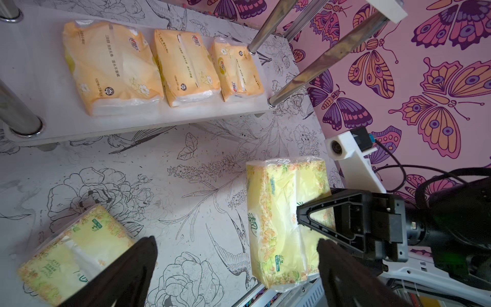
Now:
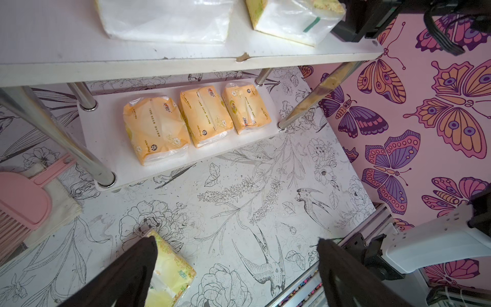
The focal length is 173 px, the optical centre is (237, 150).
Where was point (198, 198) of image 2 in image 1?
[167, 171]
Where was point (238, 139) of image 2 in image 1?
[223, 107]
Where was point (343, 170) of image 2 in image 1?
[324, 161]
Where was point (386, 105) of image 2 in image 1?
[374, 99]
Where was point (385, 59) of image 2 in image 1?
[379, 51]
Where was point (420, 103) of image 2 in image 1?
[406, 99]
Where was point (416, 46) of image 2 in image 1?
[412, 40]
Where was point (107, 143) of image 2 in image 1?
[35, 75]
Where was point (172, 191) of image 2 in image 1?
[133, 160]
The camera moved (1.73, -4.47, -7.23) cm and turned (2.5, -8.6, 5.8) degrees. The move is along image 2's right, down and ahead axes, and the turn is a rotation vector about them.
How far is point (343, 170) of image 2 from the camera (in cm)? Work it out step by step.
Match in image 1: (324, 161)
Lens distortion: small
With the camera's turn undone = (324, 161) rotated by (-2.5, 8.6, -5.8) degrees = (361, 159)
Parallax in x = 361 - 343 = 18 px
Pixels from centre = 361 - 237 = 124 px
Depth = (focal length * move right - pixels from centre * move ahead) / parallax = (173 * 1.73 - 124 * (-7.23)) / 18 = (299.29 - (-896.52)) / 18 = 1195.81 / 18 = 66.4 cm
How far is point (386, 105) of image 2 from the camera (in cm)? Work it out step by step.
Match in image 1: (374, 99)
Lens distortion: small
With the camera's turn undone = (374, 99) rotated by (-2.5, 8.6, -5.8) degrees = (413, 84)
Parallax in x = 413 - 386 = 27 px
Pixels from centre = 413 - 237 = 176 px
Depth = (focal length * move right - pixels from centre * move ahead) / parallax = (173 * 1.73 - 176 * (-7.23)) / 27 = (299.29 - (-1272.48)) / 27 = 1571.77 / 27 = 58.2 cm
